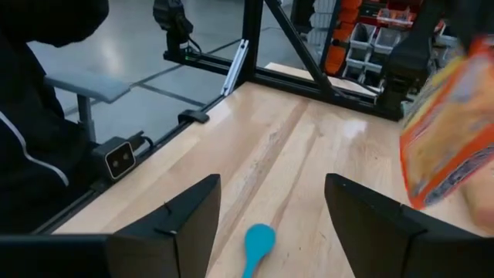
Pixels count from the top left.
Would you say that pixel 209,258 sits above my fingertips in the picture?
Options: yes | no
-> no
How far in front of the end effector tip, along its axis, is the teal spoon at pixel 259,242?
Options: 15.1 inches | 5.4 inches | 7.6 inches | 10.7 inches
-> 5.4 inches
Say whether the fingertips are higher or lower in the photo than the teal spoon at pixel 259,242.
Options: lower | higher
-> higher
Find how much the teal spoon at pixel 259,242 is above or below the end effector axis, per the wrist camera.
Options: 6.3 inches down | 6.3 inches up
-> 6.3 inches down
